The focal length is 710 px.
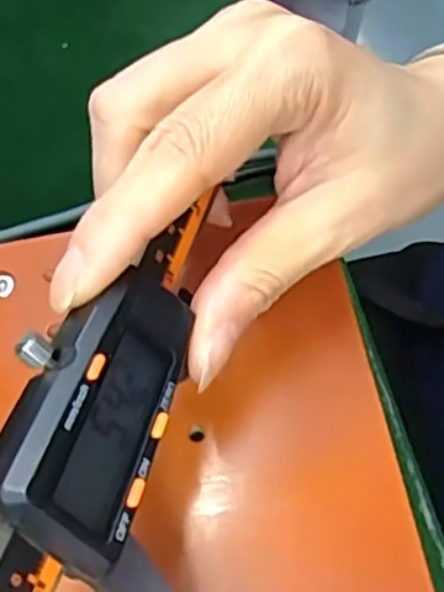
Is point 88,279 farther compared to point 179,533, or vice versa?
point 179,533

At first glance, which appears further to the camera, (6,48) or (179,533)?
(6,48)

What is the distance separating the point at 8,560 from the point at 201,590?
0.297 ft

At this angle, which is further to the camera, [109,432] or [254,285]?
[254,285]

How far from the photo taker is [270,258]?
6.94 inches

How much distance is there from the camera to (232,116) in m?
0.156

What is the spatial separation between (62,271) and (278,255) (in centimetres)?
5.4

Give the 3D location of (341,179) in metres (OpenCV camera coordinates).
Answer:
(0.031, -0.030, 0.179)

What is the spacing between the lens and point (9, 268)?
0.239 m

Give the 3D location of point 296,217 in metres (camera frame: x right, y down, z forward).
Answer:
(0.019, -0.020, 0.179)

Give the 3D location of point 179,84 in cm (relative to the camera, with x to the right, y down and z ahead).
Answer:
(-1.1, -5.3, 17.0)

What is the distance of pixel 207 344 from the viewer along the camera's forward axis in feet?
0.554

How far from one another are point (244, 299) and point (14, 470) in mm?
69

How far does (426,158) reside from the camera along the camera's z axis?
0.186 metres

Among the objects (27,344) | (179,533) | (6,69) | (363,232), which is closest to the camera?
(27,344)

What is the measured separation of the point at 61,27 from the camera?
1.374ft

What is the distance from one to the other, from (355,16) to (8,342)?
134.2 centimetres

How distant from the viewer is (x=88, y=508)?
136mm

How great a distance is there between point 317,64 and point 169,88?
0.037m

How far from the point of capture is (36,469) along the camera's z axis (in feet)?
0.420

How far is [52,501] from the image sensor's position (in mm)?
129

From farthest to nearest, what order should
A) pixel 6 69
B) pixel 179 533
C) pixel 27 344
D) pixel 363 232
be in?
pixel 6 69 > pixel 179 533 > pixel 363 232 > pixel 27 344

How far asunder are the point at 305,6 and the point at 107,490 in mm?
1343
